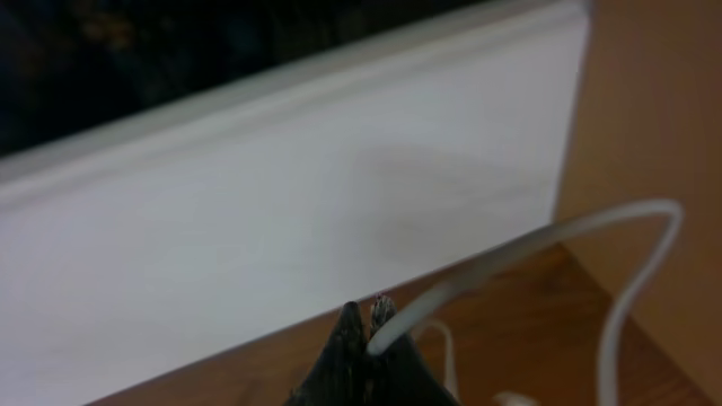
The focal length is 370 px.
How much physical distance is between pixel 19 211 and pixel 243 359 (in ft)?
1.170

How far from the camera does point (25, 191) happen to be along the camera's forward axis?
0.334 m

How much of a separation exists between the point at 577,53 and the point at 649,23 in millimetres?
76

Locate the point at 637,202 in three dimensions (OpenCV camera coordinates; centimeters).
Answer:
(33.3, 0.1, 43.1)

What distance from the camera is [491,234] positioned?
601mm

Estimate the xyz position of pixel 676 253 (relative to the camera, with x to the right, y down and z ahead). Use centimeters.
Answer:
(35.9, 5.9, 40.8)

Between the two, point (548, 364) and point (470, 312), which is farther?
point (470, 312)

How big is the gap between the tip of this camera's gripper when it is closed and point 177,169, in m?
0.327

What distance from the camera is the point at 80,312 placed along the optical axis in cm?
44.4

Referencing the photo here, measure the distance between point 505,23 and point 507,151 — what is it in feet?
0.564

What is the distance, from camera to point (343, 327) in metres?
0.078

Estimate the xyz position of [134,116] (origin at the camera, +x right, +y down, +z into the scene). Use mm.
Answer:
(-218, -83, 356)

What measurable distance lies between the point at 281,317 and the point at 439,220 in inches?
11.31

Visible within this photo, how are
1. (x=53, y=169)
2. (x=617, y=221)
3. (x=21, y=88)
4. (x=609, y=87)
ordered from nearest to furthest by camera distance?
1. (x=53, y=169)
2. (x=609, y=87)
3. (x=617, y=221)
4. (x=21, y=88)

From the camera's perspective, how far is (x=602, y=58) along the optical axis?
404mm

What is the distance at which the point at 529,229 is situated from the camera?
24.55 inches

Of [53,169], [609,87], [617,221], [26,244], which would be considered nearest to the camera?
[53,169]

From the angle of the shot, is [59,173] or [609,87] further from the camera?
[609,87]

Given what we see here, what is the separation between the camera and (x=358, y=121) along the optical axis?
387 millimetres

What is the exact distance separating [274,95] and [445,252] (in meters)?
0.378

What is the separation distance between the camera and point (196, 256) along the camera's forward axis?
0.441m

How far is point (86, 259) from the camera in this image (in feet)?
1.302

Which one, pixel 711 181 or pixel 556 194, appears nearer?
pixel 711 181

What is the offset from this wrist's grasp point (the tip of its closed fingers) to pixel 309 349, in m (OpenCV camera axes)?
(-0.073, 0.192, 0.465)

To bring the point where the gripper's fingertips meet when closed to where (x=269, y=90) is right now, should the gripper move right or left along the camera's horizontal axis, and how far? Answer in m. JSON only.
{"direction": "left", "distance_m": 0.084}

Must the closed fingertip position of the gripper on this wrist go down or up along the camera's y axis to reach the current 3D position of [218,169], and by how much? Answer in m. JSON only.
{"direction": "up", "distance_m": 0.067}

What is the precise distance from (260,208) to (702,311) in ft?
1.661
